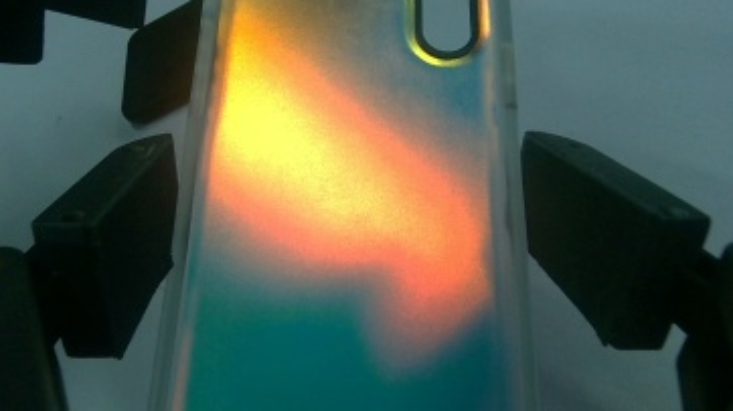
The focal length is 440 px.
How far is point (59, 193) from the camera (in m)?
0.259
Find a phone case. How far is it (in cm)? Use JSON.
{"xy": [343, 304], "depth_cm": 7.8}
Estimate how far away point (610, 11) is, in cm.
16.6
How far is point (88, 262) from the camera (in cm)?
6.5
